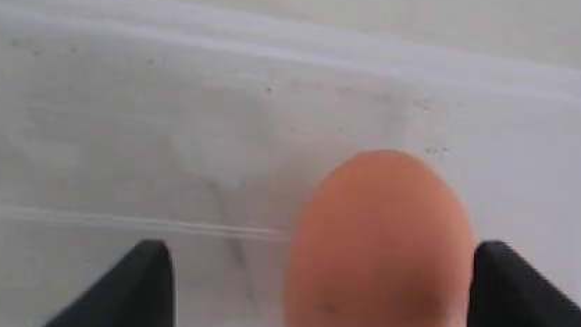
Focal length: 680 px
Input: The egg at x=378, y=288 — how much sideways and how much up or down to line up in centimeters?
Output: Right 0.9cm, then down 0.6cm.
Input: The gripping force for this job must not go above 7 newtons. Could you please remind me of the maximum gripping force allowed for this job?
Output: 7 newtons
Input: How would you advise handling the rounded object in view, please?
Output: Grip it gently and evenly
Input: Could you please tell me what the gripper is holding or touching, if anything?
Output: A rounded orange object is between the dark fingers, close to the right one, but it does not look firmly gripped.
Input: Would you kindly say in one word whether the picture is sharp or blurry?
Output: Blurry
